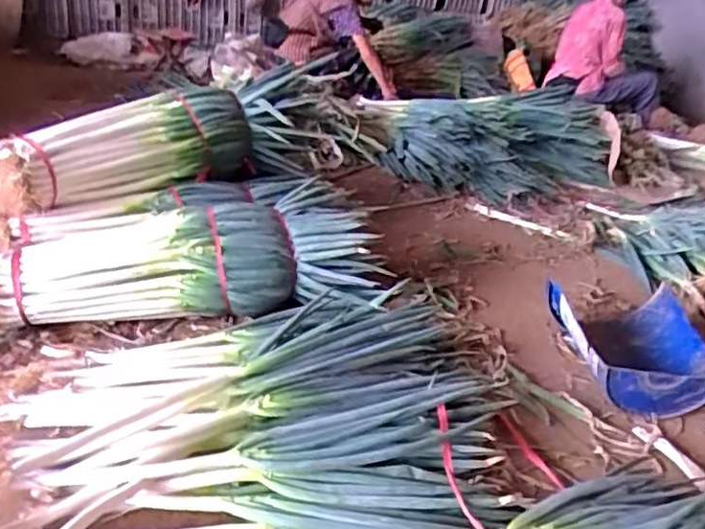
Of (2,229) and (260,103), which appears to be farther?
(260,103)

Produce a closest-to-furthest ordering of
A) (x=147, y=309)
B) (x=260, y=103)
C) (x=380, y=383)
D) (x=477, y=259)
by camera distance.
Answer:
(x=380, y=383)
(x=147, y=309)
(x=260, y=103)
(x=477, y=259)

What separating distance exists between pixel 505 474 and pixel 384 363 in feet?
1.057

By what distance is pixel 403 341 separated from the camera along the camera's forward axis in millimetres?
1358

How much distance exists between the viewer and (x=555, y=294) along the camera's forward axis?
5.290 feet

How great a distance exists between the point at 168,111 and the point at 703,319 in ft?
5.687

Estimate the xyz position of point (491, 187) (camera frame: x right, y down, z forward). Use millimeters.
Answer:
(586, -324, 2629)

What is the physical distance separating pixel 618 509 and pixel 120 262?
1190mm

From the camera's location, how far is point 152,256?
4.942 feet

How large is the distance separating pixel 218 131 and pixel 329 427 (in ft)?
3.810

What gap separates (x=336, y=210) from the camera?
1565 millimetres

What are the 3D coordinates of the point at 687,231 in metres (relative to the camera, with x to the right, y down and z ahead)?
(1.260, -0.124, 2.339)

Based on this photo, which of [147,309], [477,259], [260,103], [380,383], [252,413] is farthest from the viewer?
[477,259]

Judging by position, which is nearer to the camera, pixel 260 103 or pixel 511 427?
pixel 511 427

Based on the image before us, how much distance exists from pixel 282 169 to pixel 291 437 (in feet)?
3.635

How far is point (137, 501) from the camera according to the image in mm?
1029

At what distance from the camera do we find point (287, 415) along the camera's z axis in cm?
113.0

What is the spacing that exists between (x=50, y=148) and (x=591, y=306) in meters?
1.653

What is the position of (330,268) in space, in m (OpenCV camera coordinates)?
(-0.053, 0.011, 1.545)

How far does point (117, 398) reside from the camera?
4.131 ft

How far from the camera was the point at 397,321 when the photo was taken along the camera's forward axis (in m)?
1.366

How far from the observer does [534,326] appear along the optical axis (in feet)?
5.561

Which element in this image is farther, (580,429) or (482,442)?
(580,429)
